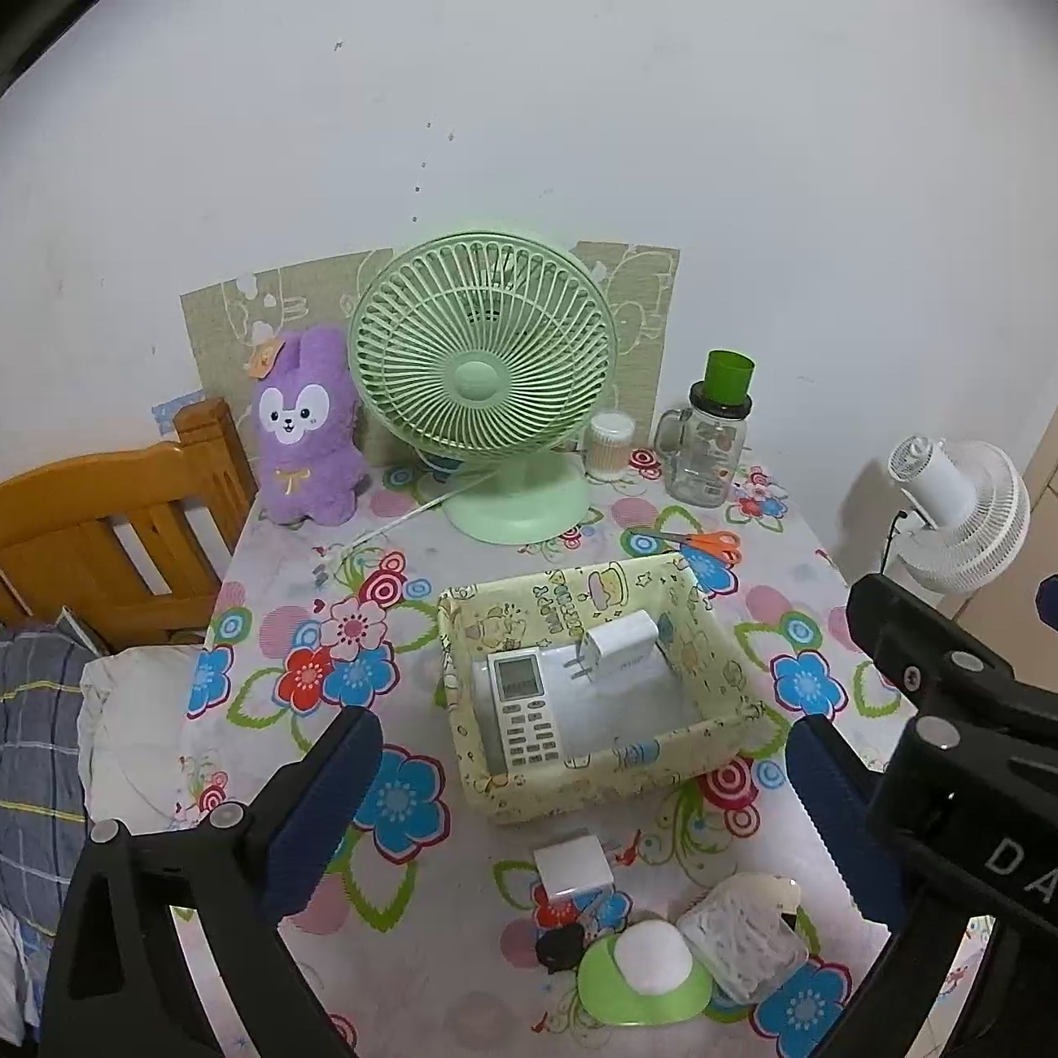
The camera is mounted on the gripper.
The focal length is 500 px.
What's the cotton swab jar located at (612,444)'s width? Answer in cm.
Around 6.1cm, I'd say.

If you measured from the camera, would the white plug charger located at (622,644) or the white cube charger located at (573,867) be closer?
The white cube charger, I think.

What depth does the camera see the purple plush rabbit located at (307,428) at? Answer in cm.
Its depth is about 46.5cm.

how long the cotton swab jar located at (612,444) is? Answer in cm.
Maybe 8.7cm.

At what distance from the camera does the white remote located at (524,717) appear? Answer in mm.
Looks like 366mm.

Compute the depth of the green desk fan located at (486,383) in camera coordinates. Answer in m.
Roughly 0.352m.

